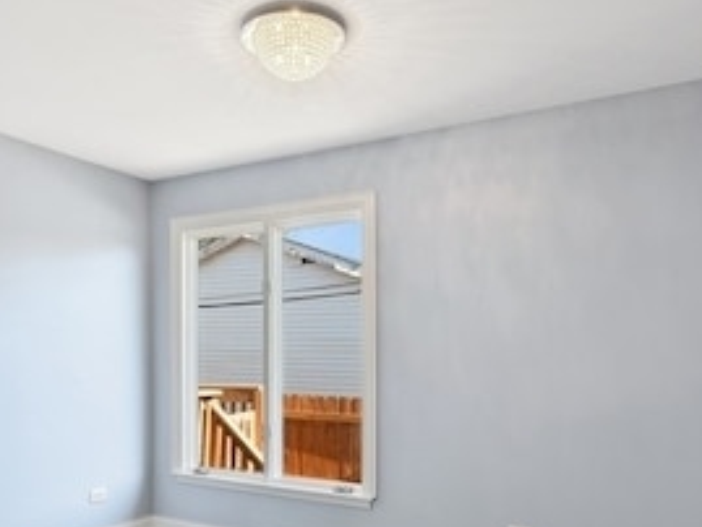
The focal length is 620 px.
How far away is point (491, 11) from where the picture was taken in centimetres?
248

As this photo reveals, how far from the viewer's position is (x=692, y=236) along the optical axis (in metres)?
2.98

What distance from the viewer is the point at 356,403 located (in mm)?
3757

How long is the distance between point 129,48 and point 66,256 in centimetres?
173

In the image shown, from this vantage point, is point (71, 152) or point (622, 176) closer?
point (622, 176)

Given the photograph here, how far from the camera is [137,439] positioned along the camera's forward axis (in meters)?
4.21

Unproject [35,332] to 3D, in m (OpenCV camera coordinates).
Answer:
(-1.91, 0.44, 3.65)

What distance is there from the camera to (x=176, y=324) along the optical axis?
440 cm

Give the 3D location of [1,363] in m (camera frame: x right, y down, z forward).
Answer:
(-2.01, 0.60, 3.44)

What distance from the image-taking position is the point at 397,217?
3.71 meters

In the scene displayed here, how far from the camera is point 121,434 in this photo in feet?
13.4

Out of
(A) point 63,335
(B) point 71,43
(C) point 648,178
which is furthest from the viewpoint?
(A) point 63,335

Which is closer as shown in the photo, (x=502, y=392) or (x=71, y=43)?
(x=71, y=43)

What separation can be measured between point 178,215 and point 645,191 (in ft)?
9.68

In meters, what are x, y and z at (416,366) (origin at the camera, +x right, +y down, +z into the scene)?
(0.37, 0.62, 3.53)

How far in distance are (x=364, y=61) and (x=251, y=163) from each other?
1581 millimetres

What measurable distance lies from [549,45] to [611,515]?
214 cm

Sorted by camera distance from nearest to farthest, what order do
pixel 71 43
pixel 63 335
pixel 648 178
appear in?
pixel 71 43 → pixel 648 178 → pixel 63 335

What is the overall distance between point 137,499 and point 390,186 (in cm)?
275

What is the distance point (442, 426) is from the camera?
3390mm

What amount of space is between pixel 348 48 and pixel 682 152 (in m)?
1.61

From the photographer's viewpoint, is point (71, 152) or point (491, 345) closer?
point (491, 345)

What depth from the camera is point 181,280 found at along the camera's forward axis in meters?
4.43
